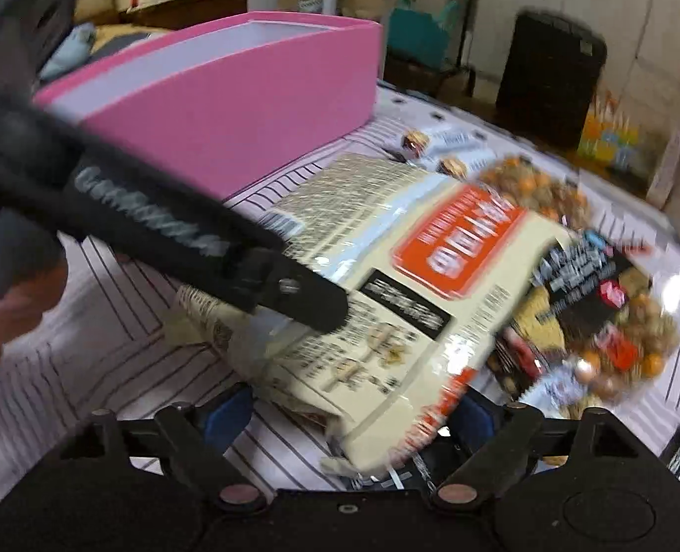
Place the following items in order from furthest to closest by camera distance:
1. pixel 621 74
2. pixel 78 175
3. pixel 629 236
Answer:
1. pixel 621 74
2. pixel 629 236
3. pixel 78 175

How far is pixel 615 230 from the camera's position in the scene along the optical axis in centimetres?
26.3

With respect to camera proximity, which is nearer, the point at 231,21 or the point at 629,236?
the point at 629,236

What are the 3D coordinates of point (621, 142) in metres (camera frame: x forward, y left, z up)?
(1.141, -1.168, 0.589)

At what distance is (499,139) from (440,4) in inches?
58.25

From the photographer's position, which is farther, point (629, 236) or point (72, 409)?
point (629, 236)

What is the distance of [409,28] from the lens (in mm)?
1171

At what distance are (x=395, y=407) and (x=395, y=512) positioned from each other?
7.2 centimetres

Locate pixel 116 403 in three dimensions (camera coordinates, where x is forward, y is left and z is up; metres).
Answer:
(0.165, 0.123, -0.067)

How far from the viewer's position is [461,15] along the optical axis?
117.2 centimetres

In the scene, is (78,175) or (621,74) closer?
(78,175)

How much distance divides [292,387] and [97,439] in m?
0.072

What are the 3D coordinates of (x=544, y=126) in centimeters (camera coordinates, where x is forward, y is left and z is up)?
(122.9, -80.7, 61.2)

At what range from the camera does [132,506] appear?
45 millimetres

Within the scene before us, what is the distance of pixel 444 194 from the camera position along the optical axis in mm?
175

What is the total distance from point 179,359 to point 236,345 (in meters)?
0.067

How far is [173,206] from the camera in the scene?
0.074 m

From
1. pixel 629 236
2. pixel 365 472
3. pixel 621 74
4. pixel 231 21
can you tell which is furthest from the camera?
pixel 621 74

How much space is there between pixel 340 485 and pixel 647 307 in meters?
0.212

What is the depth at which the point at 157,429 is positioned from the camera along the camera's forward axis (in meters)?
0.077

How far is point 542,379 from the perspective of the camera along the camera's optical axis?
15.0cm

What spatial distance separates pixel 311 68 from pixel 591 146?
1.488 meters

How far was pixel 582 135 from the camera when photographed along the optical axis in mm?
1209
